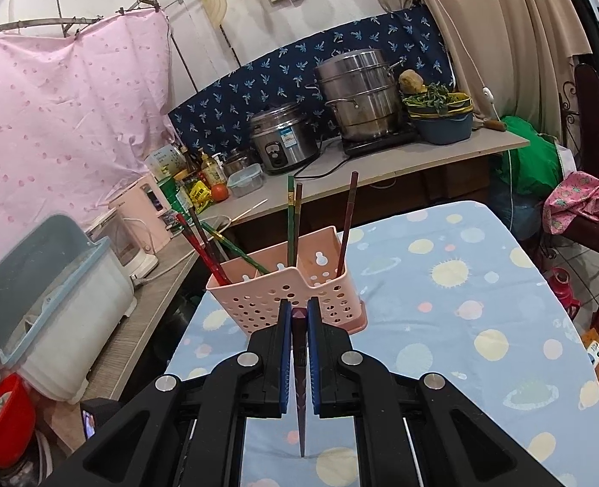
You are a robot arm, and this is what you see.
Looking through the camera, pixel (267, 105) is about 1.161 m away.
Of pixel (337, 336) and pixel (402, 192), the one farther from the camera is pixel (402, 192).
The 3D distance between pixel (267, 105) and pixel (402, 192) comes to 0.778 m.
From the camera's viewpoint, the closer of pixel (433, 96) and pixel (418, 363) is pixel (418, 363).
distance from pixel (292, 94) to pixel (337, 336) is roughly 1.260 m
